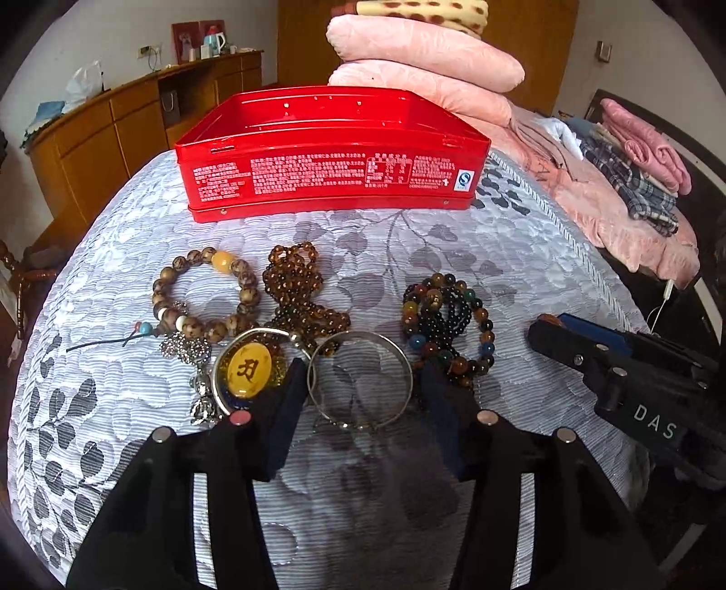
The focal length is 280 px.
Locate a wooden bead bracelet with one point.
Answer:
[204, 295]

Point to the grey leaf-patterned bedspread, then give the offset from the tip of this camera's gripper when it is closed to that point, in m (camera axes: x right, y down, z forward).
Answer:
(522, 272), offset (0.119, -0.054, 0.056)

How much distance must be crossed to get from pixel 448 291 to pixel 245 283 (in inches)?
4.59

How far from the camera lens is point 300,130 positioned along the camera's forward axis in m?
0.153

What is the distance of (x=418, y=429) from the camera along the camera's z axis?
113 mm

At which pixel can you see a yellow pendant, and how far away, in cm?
[248, 368], 11.7 cm

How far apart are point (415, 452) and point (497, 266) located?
14.4 cm

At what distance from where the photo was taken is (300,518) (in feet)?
0.274

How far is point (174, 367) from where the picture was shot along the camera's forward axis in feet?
0.385

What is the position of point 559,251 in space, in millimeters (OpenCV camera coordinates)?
(181, -44, 213)

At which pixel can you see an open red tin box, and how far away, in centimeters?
[326,163], 17.7 centimeters

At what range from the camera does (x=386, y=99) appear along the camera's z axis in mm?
324

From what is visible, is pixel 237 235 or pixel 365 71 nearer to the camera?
pixel 237 235

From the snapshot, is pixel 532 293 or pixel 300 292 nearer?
pixel 300 292

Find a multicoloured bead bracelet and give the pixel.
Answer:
(447, 322)

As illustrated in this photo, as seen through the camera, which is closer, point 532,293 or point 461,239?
point 532,293

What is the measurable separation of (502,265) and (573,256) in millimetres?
106

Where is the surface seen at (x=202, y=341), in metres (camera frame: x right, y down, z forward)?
(-0.079, 0.021, 0.118)

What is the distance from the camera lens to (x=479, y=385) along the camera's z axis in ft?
0.425

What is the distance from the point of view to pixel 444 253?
0.191 m

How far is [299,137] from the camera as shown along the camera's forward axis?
0.158m

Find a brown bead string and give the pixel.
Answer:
(299, 290)

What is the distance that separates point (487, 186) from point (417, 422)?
266 millimetres
